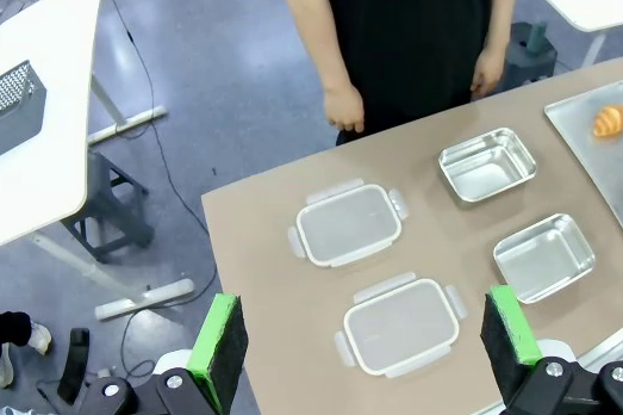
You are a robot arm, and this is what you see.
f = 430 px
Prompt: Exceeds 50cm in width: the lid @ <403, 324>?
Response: No.

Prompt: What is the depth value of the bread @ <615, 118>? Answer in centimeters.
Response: 90.0cm.

